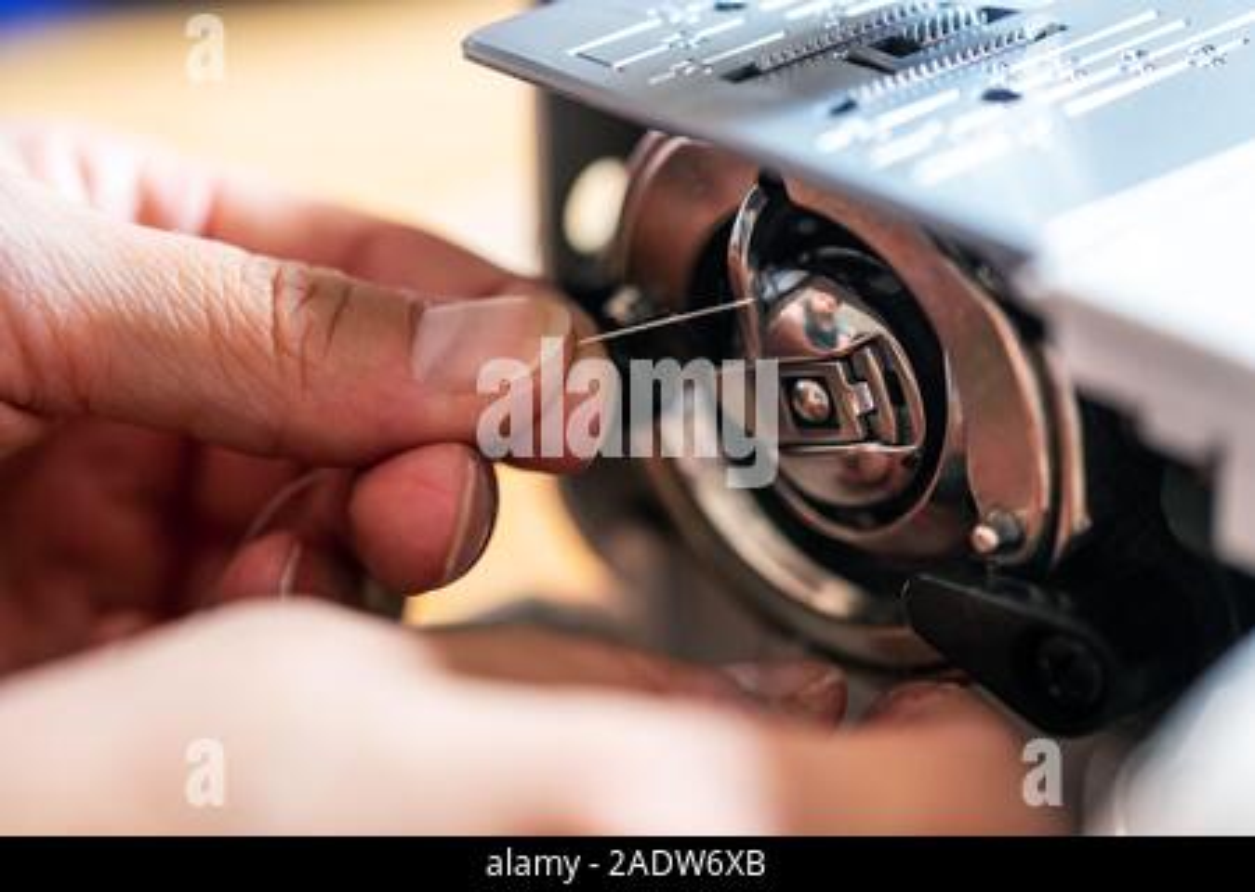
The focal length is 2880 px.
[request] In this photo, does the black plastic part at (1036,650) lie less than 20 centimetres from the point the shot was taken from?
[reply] no
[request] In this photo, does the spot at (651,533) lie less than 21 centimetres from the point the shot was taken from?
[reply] no
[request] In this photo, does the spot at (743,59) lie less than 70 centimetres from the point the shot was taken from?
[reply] yes
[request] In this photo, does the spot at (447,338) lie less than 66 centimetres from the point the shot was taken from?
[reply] yes
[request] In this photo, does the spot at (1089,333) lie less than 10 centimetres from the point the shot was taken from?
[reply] no
